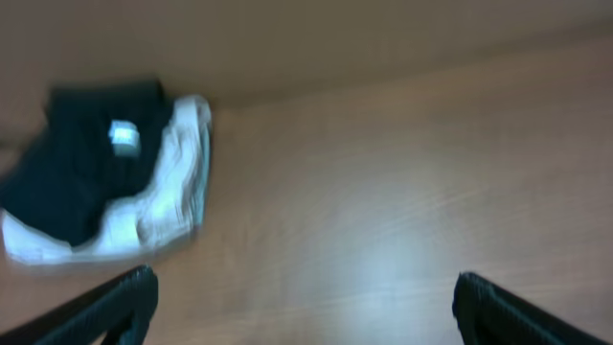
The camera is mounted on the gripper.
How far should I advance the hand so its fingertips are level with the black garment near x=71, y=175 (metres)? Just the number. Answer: 0.285
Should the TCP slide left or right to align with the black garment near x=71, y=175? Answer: left
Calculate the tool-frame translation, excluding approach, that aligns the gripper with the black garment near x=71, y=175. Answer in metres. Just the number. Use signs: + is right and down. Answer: -0.306, 0.106
